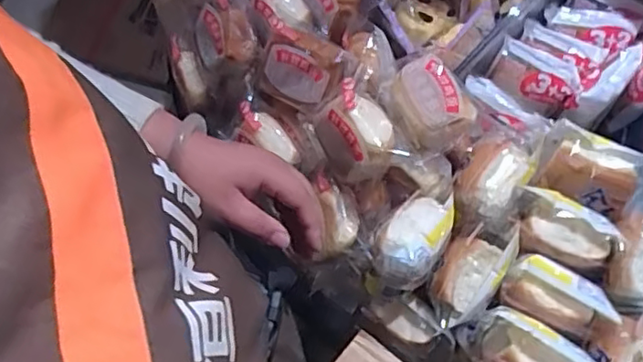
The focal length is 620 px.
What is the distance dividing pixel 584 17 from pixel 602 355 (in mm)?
397

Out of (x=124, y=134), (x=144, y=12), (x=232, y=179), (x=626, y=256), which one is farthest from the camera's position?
(x=144, y=12)

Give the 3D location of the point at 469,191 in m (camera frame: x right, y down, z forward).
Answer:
(0.148, 0.011, 0.619)

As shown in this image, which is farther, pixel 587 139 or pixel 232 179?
pixel 587 139

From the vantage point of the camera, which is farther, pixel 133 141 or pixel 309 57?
pixel 309 57

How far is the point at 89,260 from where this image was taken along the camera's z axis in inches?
11.20

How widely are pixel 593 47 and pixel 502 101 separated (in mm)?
140

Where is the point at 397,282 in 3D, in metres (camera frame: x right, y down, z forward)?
(0.074, 0.098, 0.602)

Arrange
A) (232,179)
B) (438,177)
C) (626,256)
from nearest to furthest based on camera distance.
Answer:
(232,179), (626,256), (438,177)

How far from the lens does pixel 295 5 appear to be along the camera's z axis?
28.73 inches

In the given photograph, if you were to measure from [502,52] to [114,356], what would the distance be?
57.8 cm

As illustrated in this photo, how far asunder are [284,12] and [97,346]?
1.717ft

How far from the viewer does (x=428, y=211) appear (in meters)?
0.618

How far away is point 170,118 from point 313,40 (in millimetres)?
219

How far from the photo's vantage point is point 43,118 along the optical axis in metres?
0.301

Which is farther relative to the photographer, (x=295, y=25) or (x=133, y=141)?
(x=295, y=25)

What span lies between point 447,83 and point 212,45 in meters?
0.276

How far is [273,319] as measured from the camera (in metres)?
0.495

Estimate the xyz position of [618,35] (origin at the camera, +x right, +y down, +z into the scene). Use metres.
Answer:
(0.348, -0.171, 0.724)

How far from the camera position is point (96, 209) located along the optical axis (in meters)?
0.297

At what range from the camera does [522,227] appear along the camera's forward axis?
23.82 inches

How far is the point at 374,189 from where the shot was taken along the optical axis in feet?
2.226

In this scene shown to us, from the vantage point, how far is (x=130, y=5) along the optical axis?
1.779 metres
